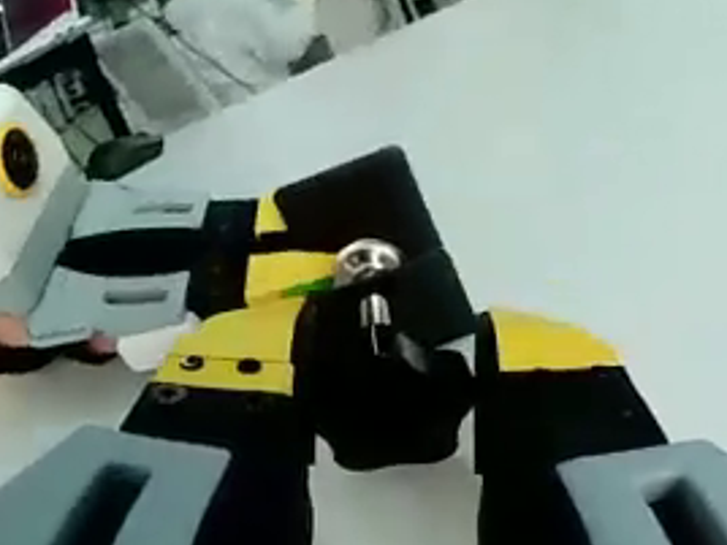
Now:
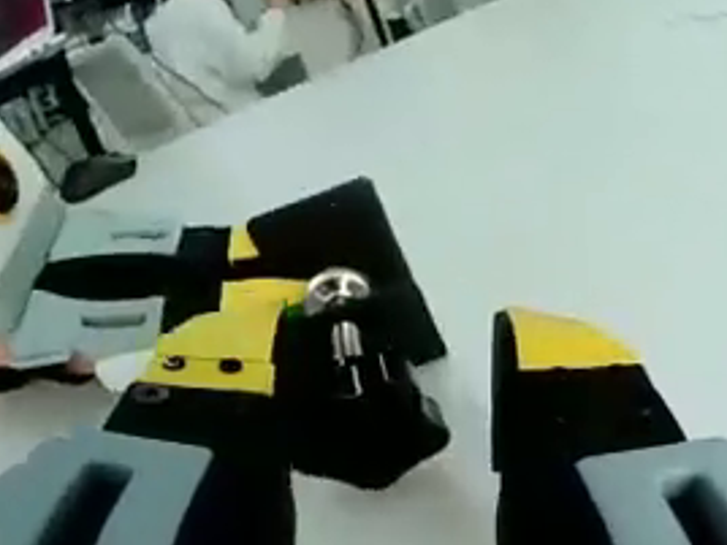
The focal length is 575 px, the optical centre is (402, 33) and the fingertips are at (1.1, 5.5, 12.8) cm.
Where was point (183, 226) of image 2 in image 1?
[208, 199]
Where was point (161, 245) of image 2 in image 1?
[186, 219]
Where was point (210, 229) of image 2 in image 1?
[236, 201]
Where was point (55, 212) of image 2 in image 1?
[78, 189]
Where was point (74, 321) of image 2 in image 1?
[96, 298]
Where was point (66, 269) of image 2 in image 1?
[88, 245]
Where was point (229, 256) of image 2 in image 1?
[255, 229]
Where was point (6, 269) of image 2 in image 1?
[27, 245]
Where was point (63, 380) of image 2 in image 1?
[85, 360]
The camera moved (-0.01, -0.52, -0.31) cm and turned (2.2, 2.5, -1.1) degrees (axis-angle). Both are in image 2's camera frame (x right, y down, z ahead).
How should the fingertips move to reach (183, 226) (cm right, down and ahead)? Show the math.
Same point in image 1: (208, 199)
Lens distortion: too large to triangulate
Depth ≈ 21.4 cm
Right of the camera ≈ -9.0 cm
Down from the camera ≈ 8.0 cm
Offset = (right, down, depth) − fingertips = (-9.0, 8.0, 21.4) − (1.1, 5.5, 12.8) = (-10.1, 2.5, 8.6) cm
Between the fingers? no
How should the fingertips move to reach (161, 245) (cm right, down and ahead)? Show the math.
Same point in image 1: (186, 219)
Lens distortion: too large to triangulate
Depth ≈ 20.2 cm
Right of the camera ≈ -9.5 cm
Down from the camera ≈ 8.4 cm
Offset = (right, down, depth) − fingertips = (-9.5, 8.4, 20.2) − (1.1, 5.5, 12.8) = (-10.6, 2.9, 7.4) cm
Between the fingers? no
